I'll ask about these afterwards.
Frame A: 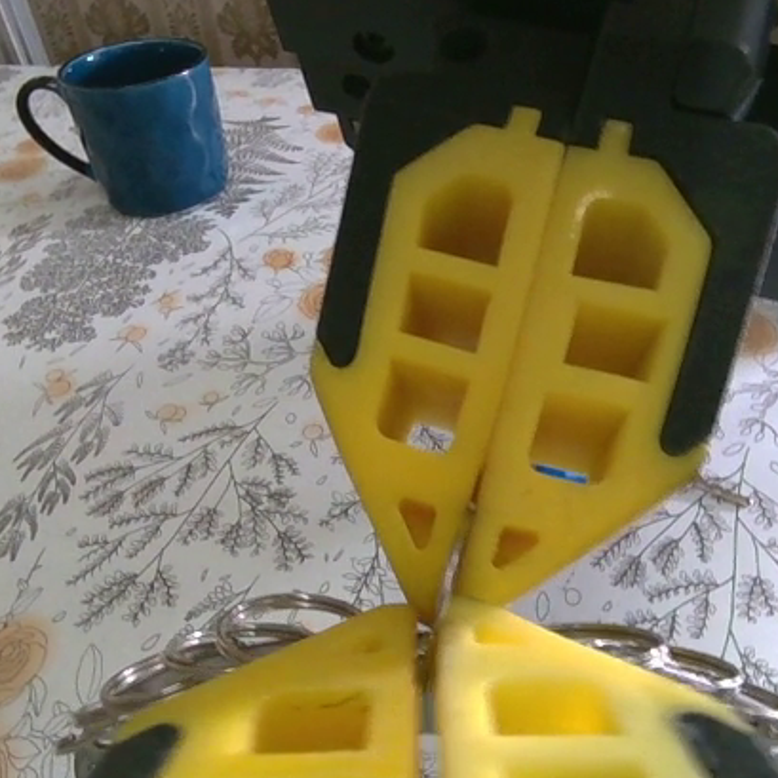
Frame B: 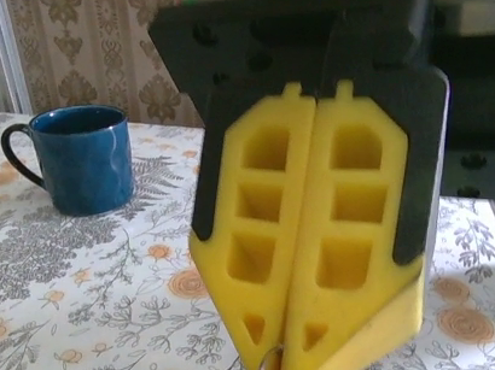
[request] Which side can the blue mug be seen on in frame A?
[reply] left
